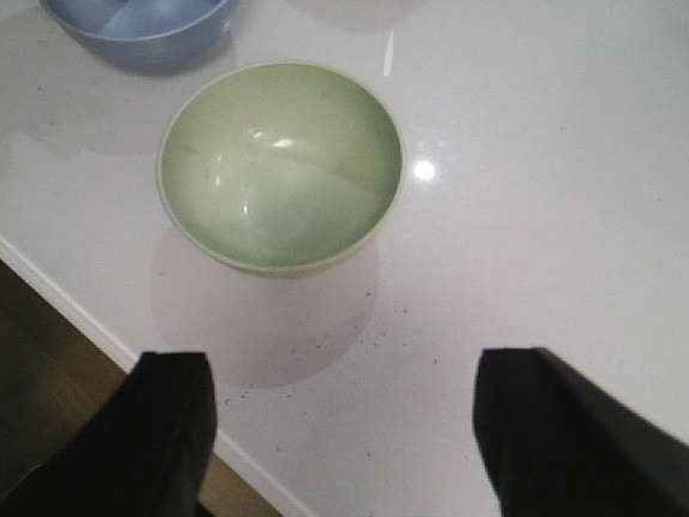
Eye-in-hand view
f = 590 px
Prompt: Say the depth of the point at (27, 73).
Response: Roughly 40.8 cm from the viewpoint.

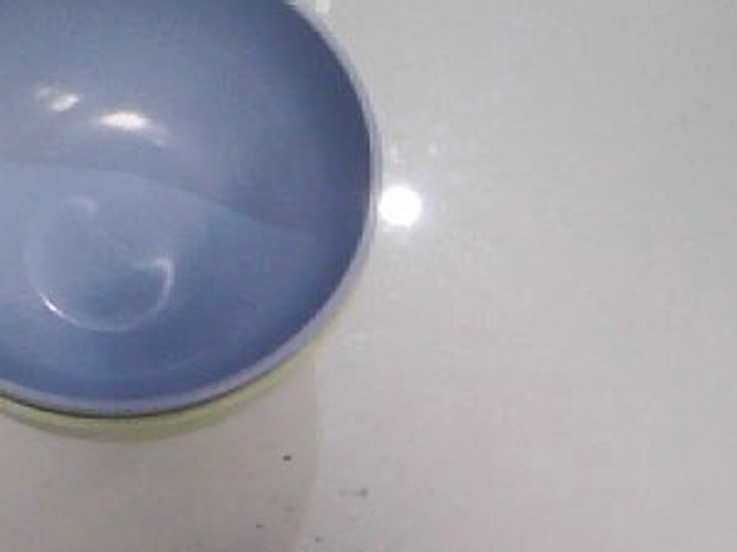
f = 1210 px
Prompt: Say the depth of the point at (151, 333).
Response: Roughly 33.9 cm from the viewpoint.

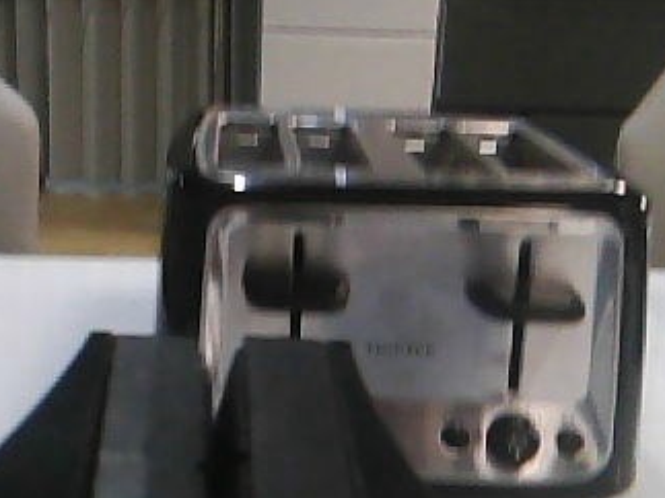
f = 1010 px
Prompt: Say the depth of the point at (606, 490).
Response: Roughly 55.8 cm from the viewpoint.

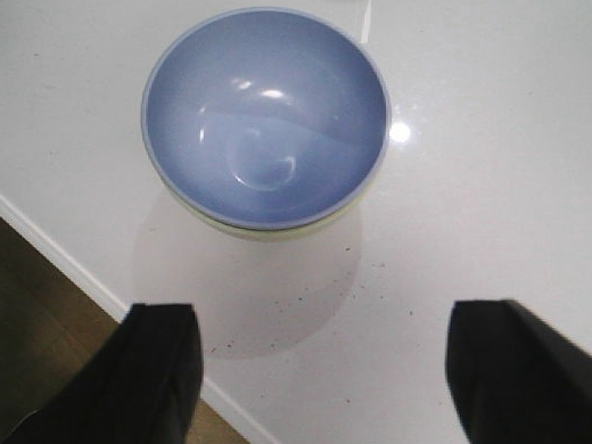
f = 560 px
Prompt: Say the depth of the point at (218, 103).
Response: Roughly 34.9 cm from the viewpoint.

